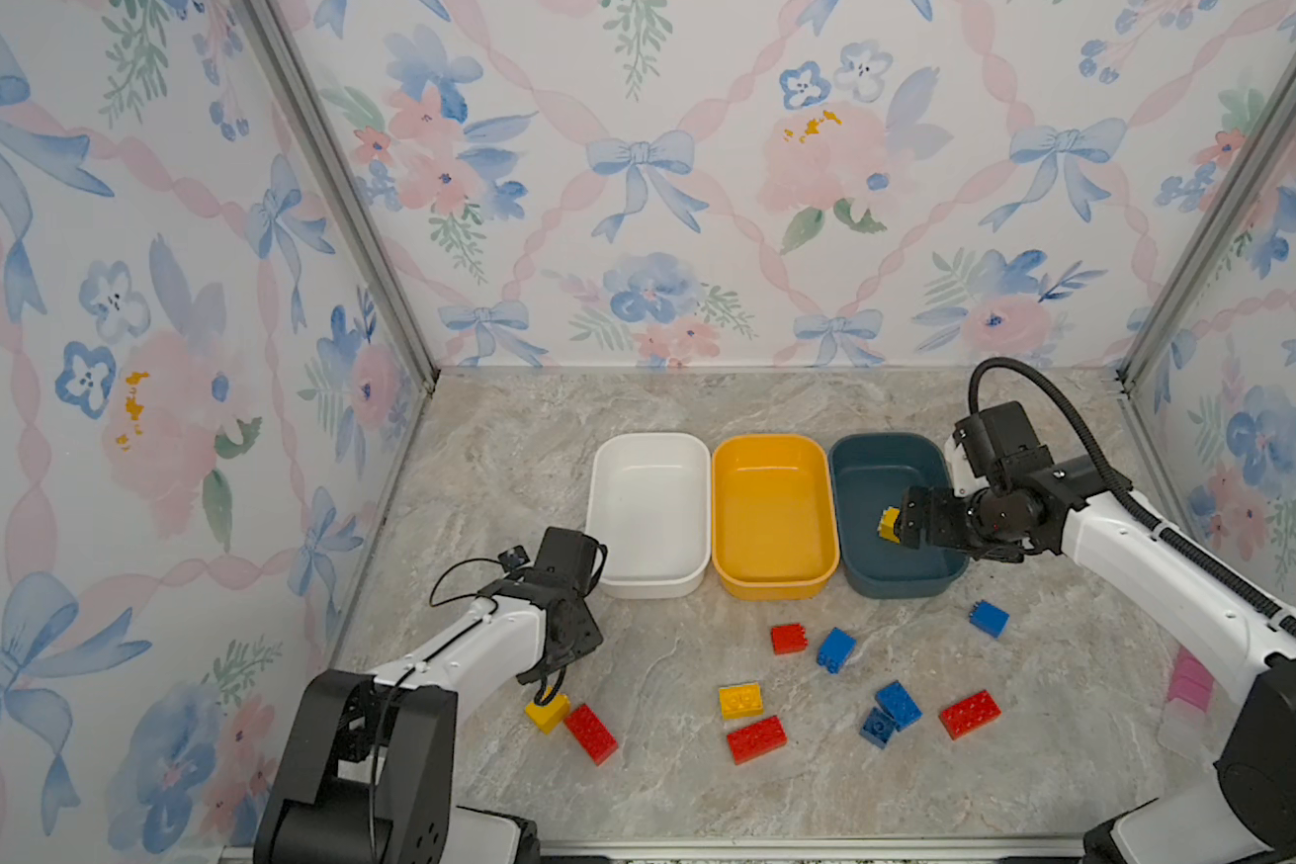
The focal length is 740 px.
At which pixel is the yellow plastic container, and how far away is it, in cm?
(775, 503), 106.4 cm
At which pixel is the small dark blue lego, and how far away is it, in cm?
(879, 728), 85.1 cm
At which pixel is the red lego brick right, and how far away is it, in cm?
(981, 710), 86.2 cm
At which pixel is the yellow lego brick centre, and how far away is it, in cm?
(740, 701), 88.2 cm
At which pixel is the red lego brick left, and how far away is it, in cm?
(588, 730), 84.5 cm
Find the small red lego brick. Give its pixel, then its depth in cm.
(787, 640), 93.7 cm
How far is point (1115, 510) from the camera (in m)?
0.58
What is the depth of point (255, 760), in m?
0.83
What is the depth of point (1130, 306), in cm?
117.2
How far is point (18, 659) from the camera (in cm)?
54.7
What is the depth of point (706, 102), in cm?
93.2
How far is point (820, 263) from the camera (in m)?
1.11
